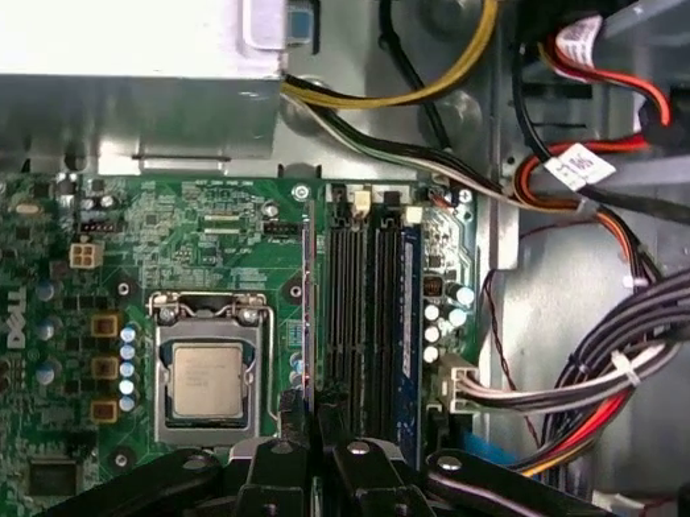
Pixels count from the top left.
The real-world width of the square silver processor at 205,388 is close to three centimetres.
